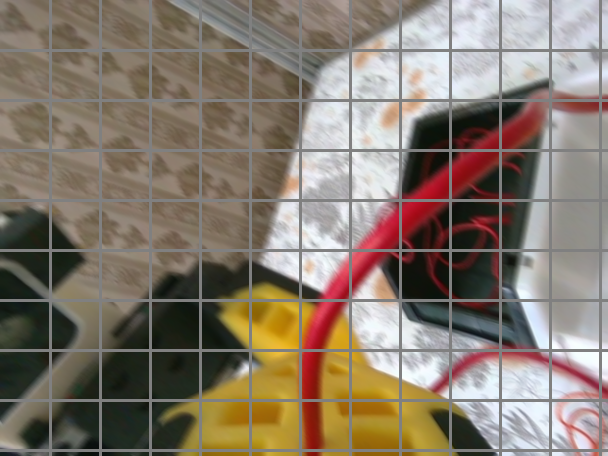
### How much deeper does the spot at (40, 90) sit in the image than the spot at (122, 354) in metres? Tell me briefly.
Something like 0.473 m.

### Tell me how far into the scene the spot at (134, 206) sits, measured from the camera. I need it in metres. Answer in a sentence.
I'd estimate 0.684 m.

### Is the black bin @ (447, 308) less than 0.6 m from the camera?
yep

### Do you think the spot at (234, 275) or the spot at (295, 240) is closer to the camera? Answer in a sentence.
The spot at (234, 275) is closer.

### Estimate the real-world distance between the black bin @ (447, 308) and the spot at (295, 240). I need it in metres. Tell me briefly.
Roughly 0.363 m.

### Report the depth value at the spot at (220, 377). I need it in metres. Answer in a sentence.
I'd estimate 0.158 m.

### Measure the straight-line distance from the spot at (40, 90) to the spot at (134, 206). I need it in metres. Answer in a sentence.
I get 0.235 m.

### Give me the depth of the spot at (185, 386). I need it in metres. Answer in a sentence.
I'd say 0.143 m.

